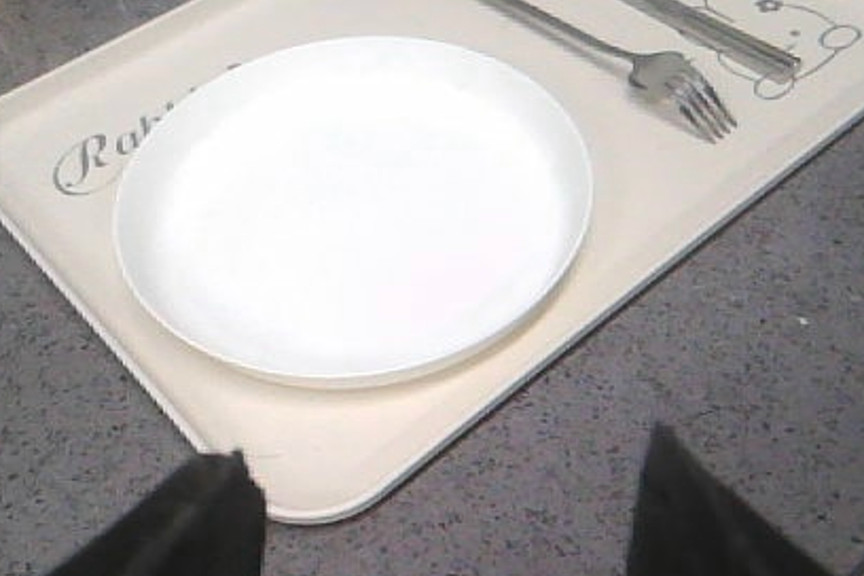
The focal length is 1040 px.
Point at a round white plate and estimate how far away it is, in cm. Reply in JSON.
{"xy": [352, 208], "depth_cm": 41.4}
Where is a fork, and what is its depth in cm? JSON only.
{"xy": [663, 73], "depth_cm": 45.0}
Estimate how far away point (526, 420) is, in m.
0.352
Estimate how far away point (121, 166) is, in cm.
44.5
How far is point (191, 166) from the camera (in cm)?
43.0
